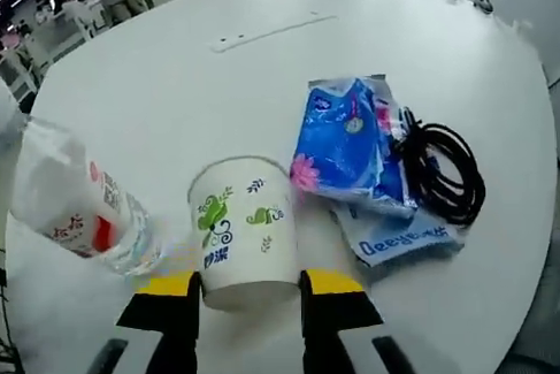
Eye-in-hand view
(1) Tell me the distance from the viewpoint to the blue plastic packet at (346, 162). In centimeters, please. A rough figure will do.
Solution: About 18 cm.
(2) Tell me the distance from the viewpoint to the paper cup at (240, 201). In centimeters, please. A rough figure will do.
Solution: About 12 cm.
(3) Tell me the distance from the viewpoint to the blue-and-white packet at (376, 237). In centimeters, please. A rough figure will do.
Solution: About 15 cm.
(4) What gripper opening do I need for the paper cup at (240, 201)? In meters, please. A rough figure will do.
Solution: Just about 0.05 m.
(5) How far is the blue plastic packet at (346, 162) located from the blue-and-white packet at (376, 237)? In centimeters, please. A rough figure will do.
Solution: Straight line: 6 cm.
